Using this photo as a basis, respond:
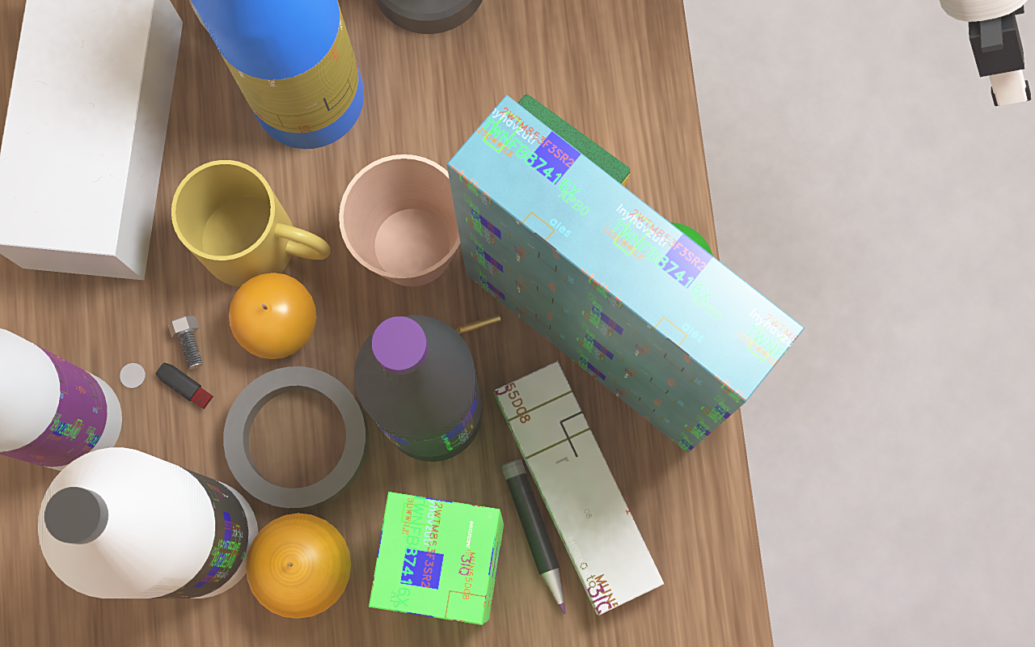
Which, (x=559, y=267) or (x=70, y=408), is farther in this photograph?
(x=70, y=408)

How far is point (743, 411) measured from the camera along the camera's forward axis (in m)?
1.815

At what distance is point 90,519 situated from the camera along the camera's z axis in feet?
2.560

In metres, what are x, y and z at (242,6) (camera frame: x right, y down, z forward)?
(-0.168, -0.194, 0.894)

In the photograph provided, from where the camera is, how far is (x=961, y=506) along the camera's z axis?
5.879 ft

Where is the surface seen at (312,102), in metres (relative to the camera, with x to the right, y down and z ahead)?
(-0.146, -0.158, 1.046)

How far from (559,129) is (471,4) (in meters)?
0.123

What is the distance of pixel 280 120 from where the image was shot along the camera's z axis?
3.527ft

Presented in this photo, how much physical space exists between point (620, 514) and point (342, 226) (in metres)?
0.286

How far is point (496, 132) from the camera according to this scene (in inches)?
33.00

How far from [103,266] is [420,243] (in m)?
0.236

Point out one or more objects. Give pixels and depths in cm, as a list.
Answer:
- bolt (187, 339): 110.0 cm
- cup (401, 219): 112.7 cm

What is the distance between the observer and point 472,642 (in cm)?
107.2

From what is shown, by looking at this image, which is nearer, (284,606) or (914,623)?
(284,606)

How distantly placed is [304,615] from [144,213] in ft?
1.069

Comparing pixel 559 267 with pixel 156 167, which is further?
pixel 156 167

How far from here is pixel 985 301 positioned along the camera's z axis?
1.839 m

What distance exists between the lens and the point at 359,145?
3.747 feet
